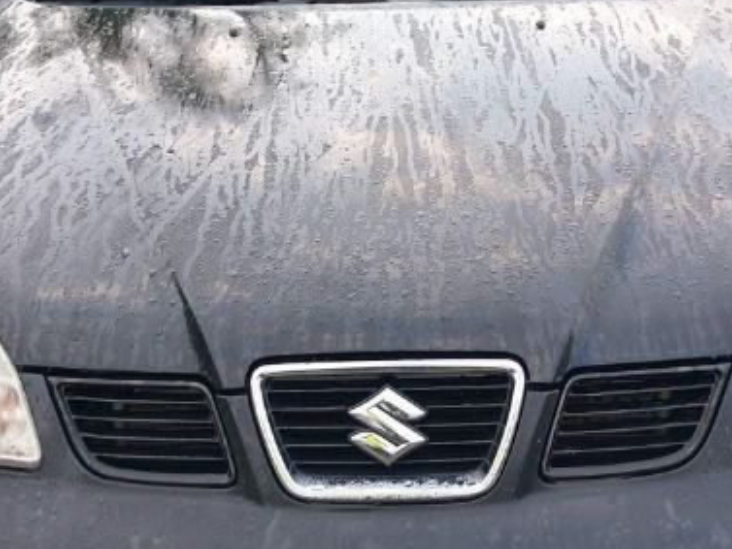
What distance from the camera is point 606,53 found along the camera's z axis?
88.5 inches

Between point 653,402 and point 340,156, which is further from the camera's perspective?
point 340,156

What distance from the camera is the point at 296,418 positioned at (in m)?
1.62

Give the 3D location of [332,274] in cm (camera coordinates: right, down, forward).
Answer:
(-4, 0, 169)

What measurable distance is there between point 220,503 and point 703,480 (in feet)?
1.99

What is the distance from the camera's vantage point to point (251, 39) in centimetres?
235

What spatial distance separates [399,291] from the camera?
5.44ft

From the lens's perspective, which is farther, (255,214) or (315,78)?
(315,78)

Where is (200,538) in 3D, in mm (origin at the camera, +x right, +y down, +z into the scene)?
(-203, 323, 1573)

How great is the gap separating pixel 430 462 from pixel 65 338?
0.51 metres

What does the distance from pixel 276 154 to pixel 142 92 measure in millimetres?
358

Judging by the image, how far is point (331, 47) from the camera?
2.29 metres

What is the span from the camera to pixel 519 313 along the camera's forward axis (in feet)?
5.38

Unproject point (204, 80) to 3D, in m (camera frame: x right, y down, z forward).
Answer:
(-0.28, -0.34, 2.20)

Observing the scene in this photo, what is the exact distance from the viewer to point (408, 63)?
222cm

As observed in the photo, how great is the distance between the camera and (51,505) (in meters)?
1.62

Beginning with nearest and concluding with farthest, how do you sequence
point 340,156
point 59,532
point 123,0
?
point 59,532 → point 340,156 → point 123,0

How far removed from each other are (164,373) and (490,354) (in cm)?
42

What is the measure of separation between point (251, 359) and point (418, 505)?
28 centimetres

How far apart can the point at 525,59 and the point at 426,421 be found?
86 cm

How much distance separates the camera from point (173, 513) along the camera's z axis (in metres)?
1.60

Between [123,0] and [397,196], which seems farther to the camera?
[123,0]

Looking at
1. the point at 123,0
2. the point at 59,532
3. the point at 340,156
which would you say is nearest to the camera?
the point at 59,532
